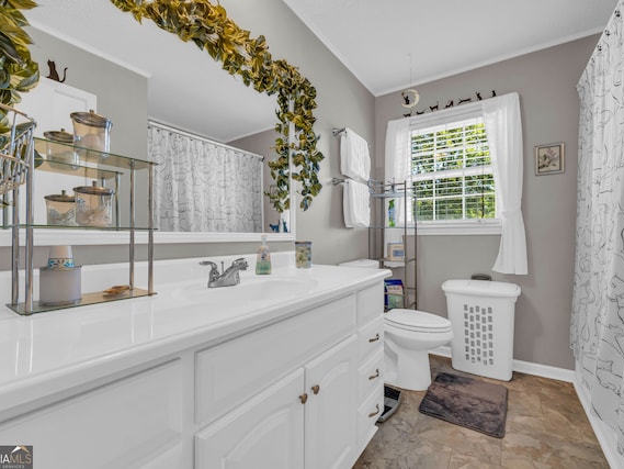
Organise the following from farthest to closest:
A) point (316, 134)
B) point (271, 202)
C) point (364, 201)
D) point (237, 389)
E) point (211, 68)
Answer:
point (364, 201) → point (316, 134) → point (271, 202) → point (211, 68) → point (237, 389)

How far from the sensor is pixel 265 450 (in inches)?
31.4

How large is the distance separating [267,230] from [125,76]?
906 mm

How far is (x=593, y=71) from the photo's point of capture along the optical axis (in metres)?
1.81

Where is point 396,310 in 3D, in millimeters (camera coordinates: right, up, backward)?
(659, -590, -2289)

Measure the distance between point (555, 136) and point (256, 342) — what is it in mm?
2692

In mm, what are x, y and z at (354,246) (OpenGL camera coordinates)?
(381, -107, -2609)

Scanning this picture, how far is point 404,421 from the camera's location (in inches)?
68.1

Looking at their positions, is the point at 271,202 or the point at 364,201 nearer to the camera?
the point at 271,202

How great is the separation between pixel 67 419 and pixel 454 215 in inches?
111

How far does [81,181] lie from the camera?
885 mm

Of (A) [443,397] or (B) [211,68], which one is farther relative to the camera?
(A) [443,397]

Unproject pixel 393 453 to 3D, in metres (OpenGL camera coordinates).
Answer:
(0.41, -1.10, -1.48)

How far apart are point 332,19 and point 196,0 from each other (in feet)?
3.74

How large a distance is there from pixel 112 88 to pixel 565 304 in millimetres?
3024

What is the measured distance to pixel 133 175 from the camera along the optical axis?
0.99m

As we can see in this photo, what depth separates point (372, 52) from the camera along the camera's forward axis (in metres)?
2.35

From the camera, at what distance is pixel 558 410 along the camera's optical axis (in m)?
1.83

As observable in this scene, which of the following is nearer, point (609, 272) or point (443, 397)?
point (609, 272)

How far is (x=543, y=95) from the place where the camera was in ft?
7.47

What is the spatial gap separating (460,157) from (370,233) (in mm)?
1055

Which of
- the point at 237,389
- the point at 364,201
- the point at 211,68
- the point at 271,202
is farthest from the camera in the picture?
the point at 364,201

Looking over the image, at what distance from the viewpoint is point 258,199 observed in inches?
62.2
